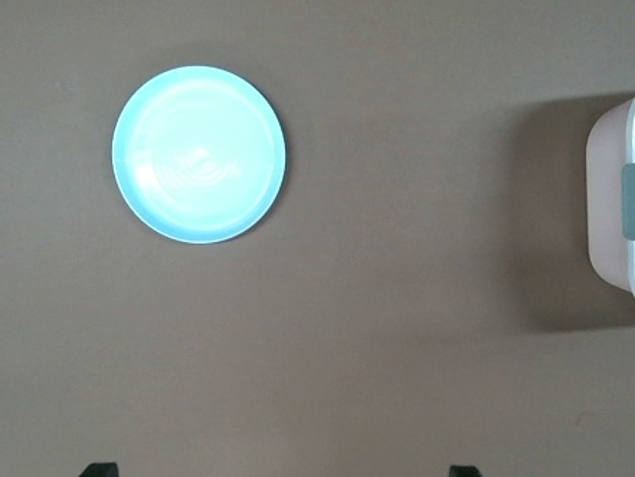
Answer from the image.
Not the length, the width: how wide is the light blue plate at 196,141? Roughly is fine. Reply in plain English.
The light blue plate at 196,141 measures 18 centimetres across.
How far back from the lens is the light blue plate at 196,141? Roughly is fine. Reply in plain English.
The estimated depth of the light blue plate at 196,141 from the camera is 60 centimetres.
